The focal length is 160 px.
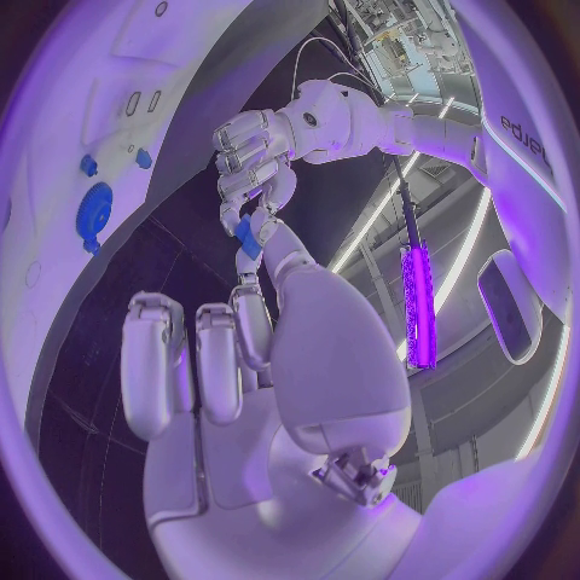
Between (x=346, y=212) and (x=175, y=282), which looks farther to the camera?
(x=346, y=212)

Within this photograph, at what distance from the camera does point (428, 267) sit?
464 mm

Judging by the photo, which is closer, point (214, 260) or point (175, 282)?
point (175, 282)

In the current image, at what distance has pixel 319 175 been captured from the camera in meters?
0.968

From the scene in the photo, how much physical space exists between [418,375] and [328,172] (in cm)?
179.9

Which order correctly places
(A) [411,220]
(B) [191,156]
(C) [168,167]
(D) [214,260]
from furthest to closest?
(D) [214,260], (A) [411,220], (B) [191,156], (C) [168,167]

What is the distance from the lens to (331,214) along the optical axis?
3.792 ft

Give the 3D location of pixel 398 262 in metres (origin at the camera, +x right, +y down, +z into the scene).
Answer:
(2.022, -0.379, 2.484)

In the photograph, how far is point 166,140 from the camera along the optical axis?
197 millimetres

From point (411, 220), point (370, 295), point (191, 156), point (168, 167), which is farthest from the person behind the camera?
point (370, 295)

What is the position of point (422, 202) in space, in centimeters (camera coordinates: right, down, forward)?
(268.8, -136.3, 234.1)

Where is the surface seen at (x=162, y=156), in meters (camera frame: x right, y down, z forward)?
(-0.235, -0.205, 0.220)

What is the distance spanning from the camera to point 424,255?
47.7 centimetres

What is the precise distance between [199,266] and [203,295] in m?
0.139

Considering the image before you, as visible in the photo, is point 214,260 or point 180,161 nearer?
point 180,161

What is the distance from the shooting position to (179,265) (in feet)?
2.478

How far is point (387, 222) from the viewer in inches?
113.14

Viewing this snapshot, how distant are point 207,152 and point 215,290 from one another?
1.979ft

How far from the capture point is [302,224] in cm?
108.8

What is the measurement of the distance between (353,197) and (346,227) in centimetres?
21.1

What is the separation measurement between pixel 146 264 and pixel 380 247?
3410mm

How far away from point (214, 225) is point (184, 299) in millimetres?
361

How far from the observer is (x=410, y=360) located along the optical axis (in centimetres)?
47.0
